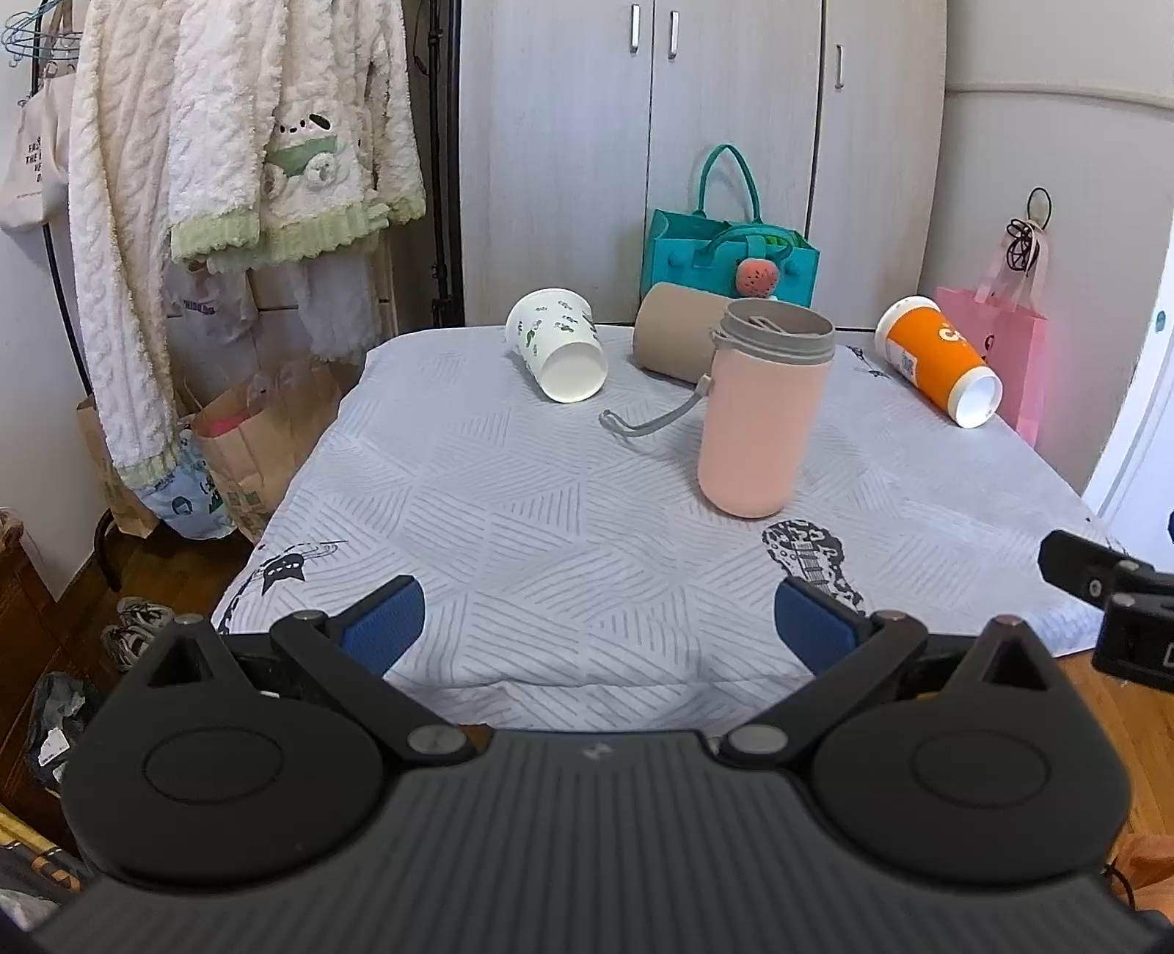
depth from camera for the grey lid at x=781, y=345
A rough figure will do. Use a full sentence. From where the picture was taken, the grey lid at x=781, y=345 is about 248 millimetres away.
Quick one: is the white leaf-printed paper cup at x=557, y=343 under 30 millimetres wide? no
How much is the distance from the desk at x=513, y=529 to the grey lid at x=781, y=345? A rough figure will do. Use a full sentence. The straight-line distance between the desk at x=513, y=529 and the grey lid at x=781, y=345 is 168 millimetres.
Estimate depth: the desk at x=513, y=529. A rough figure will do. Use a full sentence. In this image, the depth of the desk at x=513, y=529 is roughly 292 millimetres.
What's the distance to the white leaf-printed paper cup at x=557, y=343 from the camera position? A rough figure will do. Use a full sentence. Seen from the camera, the white leaf-printed paper cup at x=557, y=343 lies at a depth of 392 millimetres.
